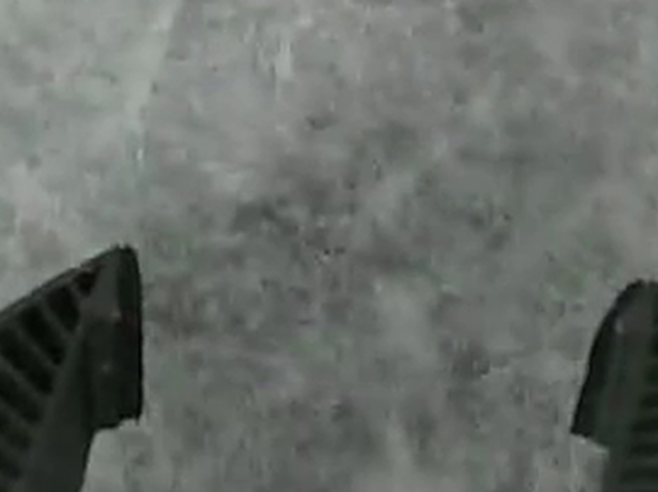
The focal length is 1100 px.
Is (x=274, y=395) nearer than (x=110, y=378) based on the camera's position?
No

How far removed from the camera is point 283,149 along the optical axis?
0.158 metres

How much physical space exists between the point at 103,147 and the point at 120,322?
42mm

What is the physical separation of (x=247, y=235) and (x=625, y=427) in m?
0.064

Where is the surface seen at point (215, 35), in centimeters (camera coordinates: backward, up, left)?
(-15.6, 3.0, 1.6)

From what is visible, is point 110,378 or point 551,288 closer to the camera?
point 110,378

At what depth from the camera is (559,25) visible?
167mm

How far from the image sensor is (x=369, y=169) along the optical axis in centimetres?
16.0

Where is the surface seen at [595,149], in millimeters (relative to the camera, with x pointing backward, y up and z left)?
(-167, 14, -38)

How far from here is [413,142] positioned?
16.2 cm

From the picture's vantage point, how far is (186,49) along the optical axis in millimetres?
155

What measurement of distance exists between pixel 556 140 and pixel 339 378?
0.047 m

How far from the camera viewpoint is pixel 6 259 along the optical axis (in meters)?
0.150

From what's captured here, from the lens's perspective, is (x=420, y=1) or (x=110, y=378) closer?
(x=110, y=378)

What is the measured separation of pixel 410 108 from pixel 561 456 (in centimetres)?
5.2

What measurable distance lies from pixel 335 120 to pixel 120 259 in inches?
1.85

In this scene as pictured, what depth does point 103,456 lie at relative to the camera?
152 mm

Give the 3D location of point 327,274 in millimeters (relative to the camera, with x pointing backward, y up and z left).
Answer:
(-159, -4, 0)

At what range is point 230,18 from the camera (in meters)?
0.156

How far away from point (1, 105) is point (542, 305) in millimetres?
81

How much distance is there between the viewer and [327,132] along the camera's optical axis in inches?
6.27
